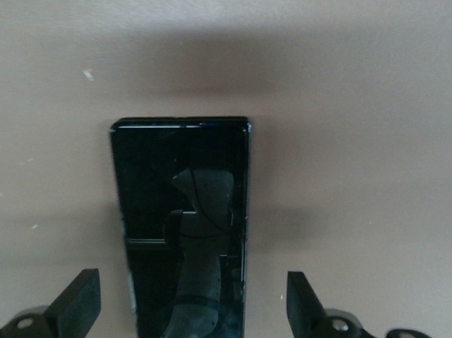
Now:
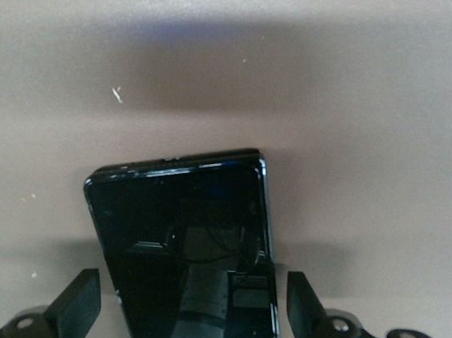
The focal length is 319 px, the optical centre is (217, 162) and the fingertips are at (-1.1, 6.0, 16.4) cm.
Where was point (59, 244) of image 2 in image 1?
[82, 208]
